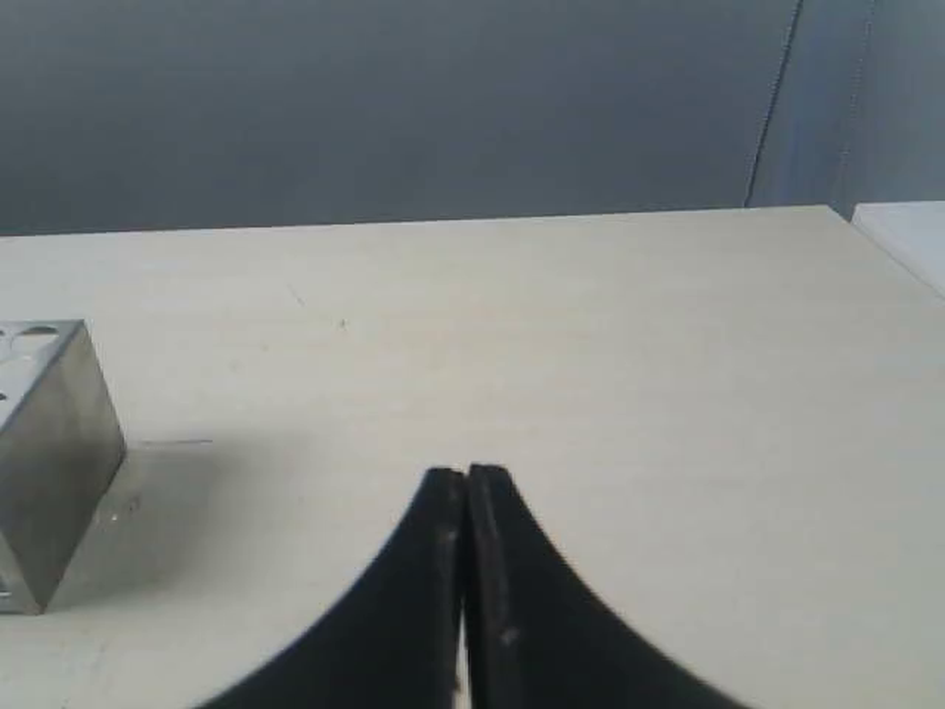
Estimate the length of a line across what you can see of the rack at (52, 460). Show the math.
True size ≈ 12.2 cm
Opposite edges: (63, 321), (63, 578)
Apparent size = 578 - 321 = 257 px
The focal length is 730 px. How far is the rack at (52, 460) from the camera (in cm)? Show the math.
Depth = focal length * true size / apparent size = 730 * 12.2 / 257 = 34.7 cm
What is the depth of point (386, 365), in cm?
47.8
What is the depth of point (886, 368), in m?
0.464
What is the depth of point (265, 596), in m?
0.330
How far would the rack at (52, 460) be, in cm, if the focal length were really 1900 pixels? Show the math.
Depth = focal length * true size / apparent size = 1900 * 12.2 / 257 = 90.2 cm
